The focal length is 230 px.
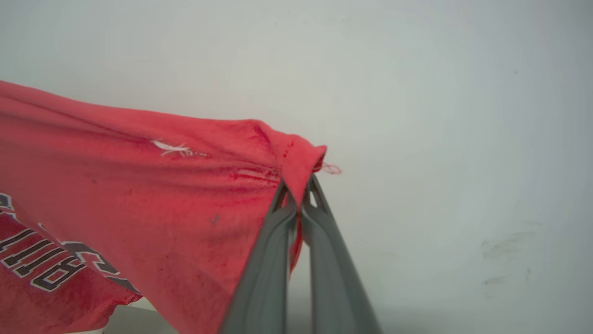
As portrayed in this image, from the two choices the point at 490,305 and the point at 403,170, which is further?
the point at 490,305

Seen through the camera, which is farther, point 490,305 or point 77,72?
point 490,305

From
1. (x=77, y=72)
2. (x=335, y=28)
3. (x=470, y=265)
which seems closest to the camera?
(x=335, y=28)

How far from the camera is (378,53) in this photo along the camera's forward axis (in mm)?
284

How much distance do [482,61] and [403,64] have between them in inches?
3.88

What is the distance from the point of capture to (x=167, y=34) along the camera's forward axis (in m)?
0.296

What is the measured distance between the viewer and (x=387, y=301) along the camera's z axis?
47.5 centimetres

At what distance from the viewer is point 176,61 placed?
1.010ft

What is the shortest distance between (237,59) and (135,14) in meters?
0.146

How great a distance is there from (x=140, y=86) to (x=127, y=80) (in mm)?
21

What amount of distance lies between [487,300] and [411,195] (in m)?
0.328

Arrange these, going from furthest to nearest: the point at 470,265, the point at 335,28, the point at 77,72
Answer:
the point at 470,265 > the point at 77,72 > the point at 335,28

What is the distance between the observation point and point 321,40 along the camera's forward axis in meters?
0.284

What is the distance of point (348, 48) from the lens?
28.5 centimetres

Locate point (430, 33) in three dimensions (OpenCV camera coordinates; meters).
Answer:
(0.164, -0.159, 0.271)

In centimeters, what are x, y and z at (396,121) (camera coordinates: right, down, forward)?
(14.1, -5.9, 31.5)

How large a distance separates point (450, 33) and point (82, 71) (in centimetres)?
50.9

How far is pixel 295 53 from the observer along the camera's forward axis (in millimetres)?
292

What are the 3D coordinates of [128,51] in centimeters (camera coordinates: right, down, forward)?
(-23.4, -15.7, 30.9)

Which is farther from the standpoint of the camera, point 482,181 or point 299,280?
point 299,280

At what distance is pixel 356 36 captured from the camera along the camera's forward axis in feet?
0.914

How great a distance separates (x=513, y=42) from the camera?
272 mm

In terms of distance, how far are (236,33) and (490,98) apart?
0.345 metres
